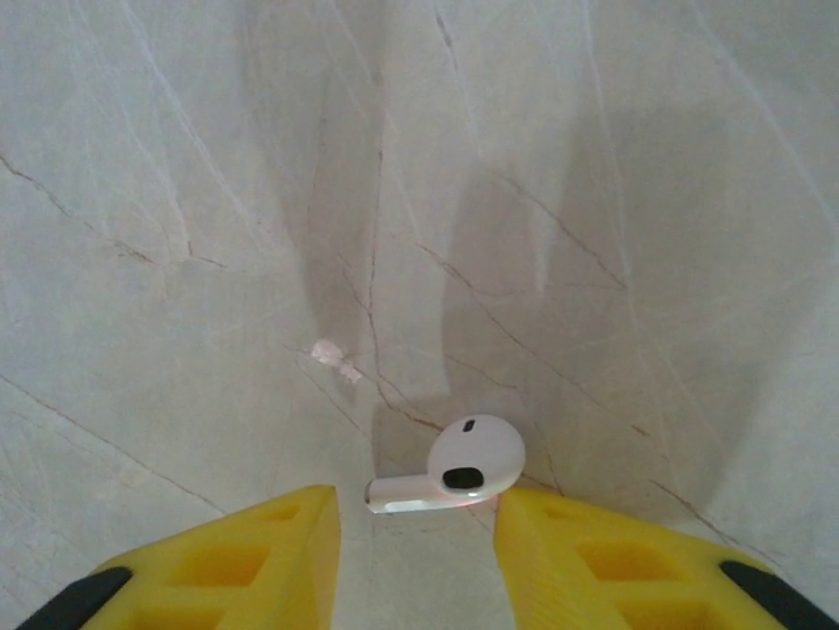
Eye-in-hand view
the white earbud at 476,458 in-plane gripper correction: 0.008 meters to the right / 0.017 meters up
